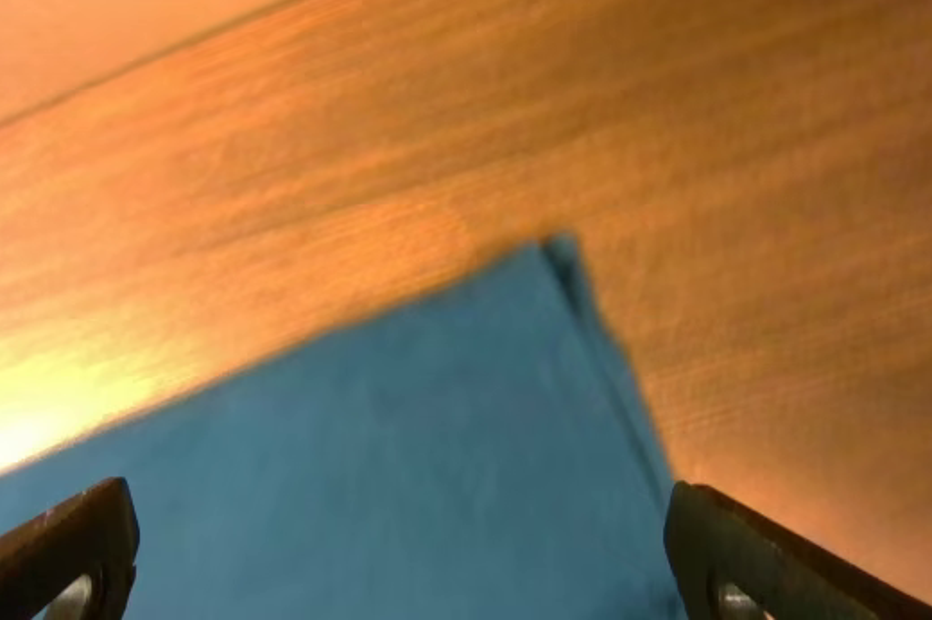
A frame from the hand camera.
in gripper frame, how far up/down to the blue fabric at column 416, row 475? down 0.106 metres
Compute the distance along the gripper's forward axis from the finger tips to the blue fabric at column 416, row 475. approximately 0.127 metres
